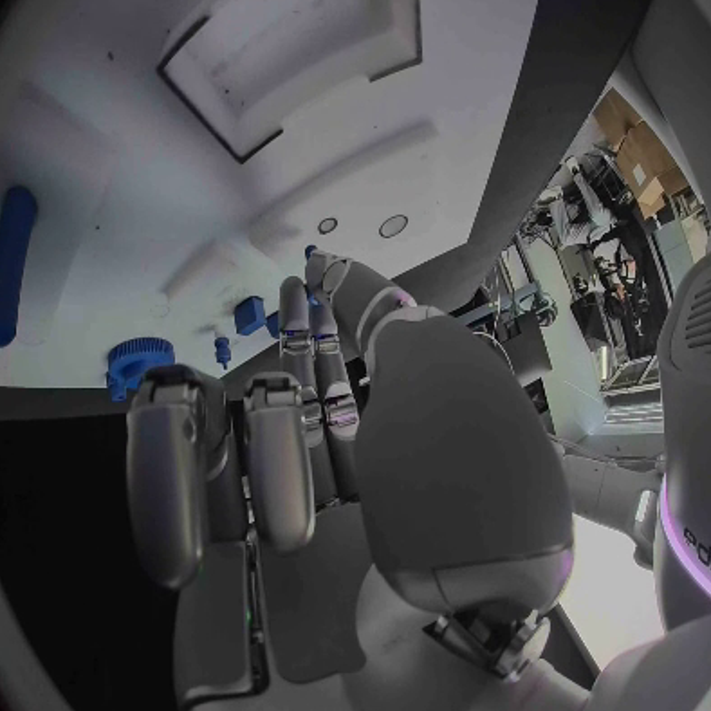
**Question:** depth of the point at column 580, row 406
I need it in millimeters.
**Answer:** 2380 millimeters.

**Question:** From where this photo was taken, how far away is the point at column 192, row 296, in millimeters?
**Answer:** 144 millimeters.

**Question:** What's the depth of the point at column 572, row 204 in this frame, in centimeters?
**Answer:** It's 182.7 centimeters away.

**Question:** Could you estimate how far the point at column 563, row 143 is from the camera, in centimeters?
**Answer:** I'd say 12.7 centimeters.

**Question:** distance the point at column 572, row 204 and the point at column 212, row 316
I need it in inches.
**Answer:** They're about 130.3 inches apart.

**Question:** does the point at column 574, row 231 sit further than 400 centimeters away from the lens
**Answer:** no

